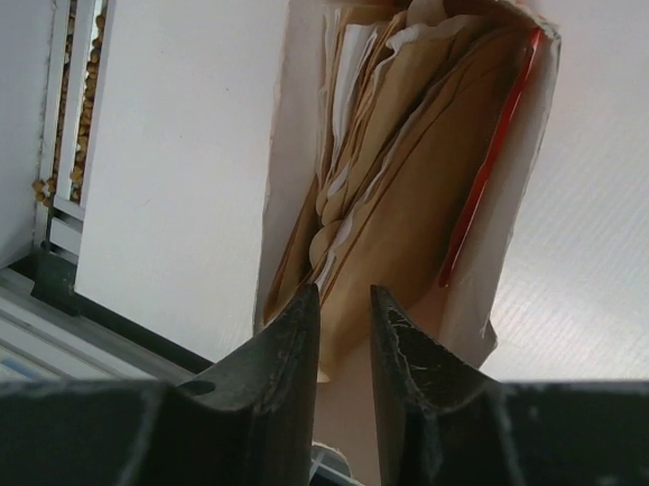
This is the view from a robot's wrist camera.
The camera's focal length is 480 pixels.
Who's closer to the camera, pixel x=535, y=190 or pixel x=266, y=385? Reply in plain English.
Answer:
Pixel x=266, y=385 is nearer.
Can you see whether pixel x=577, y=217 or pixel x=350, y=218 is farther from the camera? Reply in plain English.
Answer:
Looks like pixel x=577, y=217.
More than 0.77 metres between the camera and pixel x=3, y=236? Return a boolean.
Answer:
False
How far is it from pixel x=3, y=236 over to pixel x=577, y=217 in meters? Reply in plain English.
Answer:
Somewhere around 0.395 metres.
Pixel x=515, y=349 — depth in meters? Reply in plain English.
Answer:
Its depth is about 0.263 metres.
